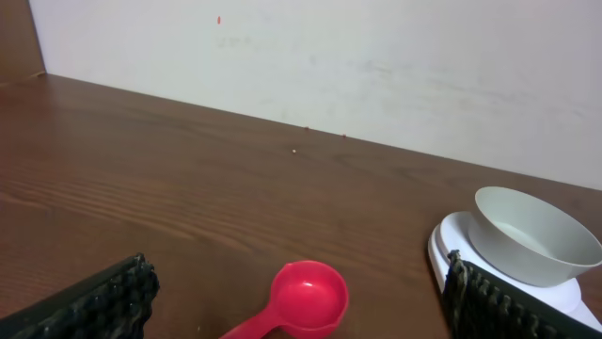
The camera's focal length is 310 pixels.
Along the camera's viewing axis, pixel x=8, y=279 is 24 cm out.
The 3D distance between the plain pale wall @ x=376, y=66 and pixel x=460, y=91 comes to 16 cm.
The distance between the lens and the plain pale wall @ x=376, y=66 is 55 cm.
